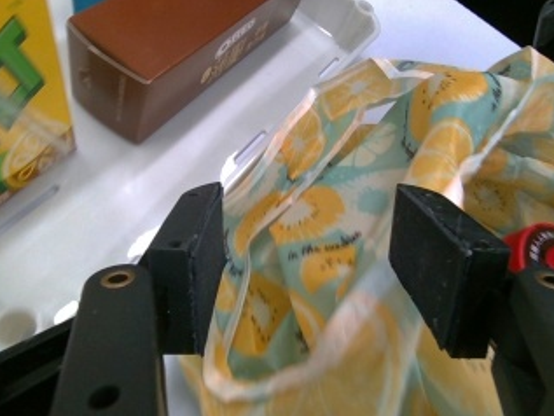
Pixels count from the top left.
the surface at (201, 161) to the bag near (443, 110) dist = 13.6 cm.
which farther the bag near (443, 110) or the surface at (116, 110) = The surface at (116, 110).
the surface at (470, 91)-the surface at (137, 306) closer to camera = The surface at (137, 306).
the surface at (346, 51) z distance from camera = 32.2 cm.
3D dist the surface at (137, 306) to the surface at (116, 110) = 16.0 cm.
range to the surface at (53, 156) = 18.2 cm.
